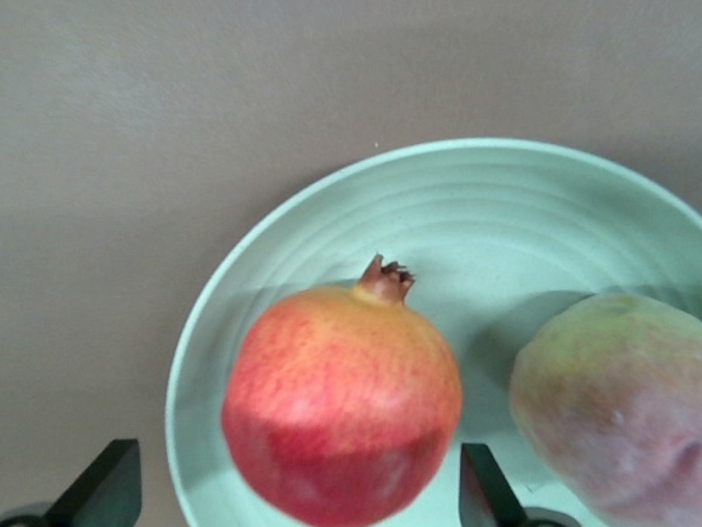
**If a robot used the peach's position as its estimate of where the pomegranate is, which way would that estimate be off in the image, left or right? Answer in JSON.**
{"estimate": "right"}

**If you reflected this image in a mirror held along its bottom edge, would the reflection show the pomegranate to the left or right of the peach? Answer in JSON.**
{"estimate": "left"}

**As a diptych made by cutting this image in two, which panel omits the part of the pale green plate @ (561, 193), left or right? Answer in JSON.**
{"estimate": "left"}

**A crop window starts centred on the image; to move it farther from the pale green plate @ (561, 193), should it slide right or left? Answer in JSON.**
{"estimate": "left"}

